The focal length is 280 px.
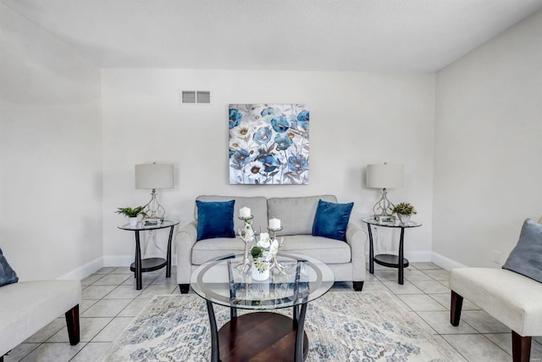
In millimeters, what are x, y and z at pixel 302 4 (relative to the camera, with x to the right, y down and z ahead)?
(261, -1449, 2299)

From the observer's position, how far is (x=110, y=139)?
12.1ft

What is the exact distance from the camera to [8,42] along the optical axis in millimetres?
2398

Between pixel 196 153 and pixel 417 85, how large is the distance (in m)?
3.15

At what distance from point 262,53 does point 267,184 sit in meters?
1.60

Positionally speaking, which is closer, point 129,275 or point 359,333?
point 359,333

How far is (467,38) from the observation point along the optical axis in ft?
9.46

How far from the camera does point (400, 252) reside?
315 centimetres

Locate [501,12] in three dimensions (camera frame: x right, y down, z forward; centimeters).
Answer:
(198, -145, 240)

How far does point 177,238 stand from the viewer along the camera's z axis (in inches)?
112

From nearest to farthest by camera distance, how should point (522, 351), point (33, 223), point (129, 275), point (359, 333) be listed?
point (522, 351), point (359, 333), point (33, 223), point (129, 275)

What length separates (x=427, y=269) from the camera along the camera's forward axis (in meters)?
3.59

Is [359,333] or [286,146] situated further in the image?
[286,146]

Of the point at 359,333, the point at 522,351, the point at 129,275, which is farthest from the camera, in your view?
the point at 129,275

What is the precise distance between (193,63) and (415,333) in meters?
3.62

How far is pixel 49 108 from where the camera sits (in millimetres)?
2801

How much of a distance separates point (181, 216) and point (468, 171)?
11.6 ft

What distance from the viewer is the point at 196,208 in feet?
11.4

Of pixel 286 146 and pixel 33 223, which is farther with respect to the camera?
pixel 286 146

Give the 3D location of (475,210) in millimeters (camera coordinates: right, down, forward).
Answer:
(2253, 327, 3078)

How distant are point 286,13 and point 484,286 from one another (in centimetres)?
259

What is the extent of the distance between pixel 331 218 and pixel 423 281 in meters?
1.28

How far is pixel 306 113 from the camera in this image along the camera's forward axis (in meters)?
3.72
